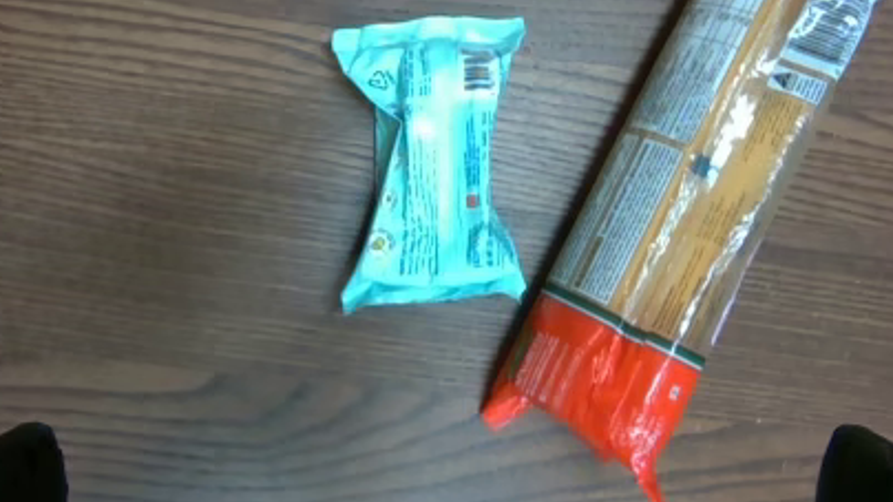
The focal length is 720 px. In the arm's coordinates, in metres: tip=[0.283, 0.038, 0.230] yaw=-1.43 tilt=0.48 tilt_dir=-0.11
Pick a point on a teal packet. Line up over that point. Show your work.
Teal packet: pixel (423, 65)
Where the gripper would land: (362, 293)
Offset right in the image ~ 0.024 m
Offset up in the image ~ 0.097 m
Image right, in the arm's axes = (cos(yaw), sin(yaw)) = (cos(-1.43), sin(-1.43)) = (0.140, -0.990)
Image up, in the arm's axes = (-sin(yaw), cos(yaw)) = (0.990, 0.140)
Move = offset right * image right + offset up * image up = 0.024 * (0.140, -0.990) + 0.097 * (0.990, 0.140) = (0.099, -0.010) m
New position = tip + move = (0.283, 0.038) + (0.099, -0.010) = (0.382, 0.028) m
Distance to move = sqrt(0.099**2 + (-0.010)**2) = 0.100 m
Already lined up (within 0.02 m)? 0.100 >= 0.02, so no
